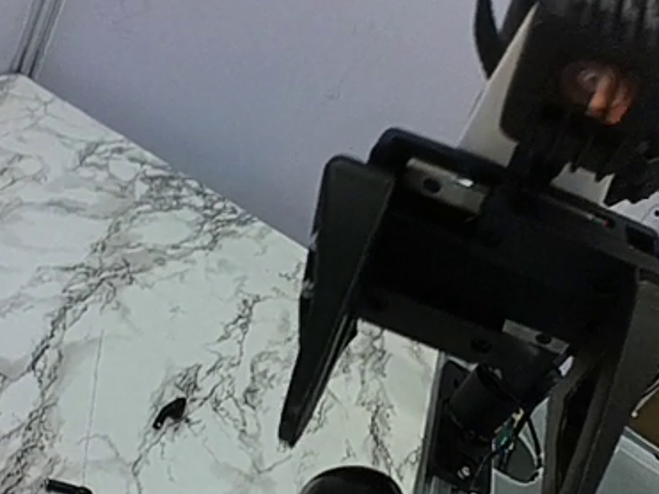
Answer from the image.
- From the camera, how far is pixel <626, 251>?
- It's about 16.9 centimetres away.
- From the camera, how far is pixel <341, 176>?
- It's about 17.2 centimetres away.
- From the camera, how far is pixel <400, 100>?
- It's about 72.4 centimetres away.
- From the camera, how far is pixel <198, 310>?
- It's about 54.8 centimetres away.
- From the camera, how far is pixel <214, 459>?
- It's about 41.2 centimetres away.
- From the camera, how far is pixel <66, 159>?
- It's about 65.1 centimetres away.
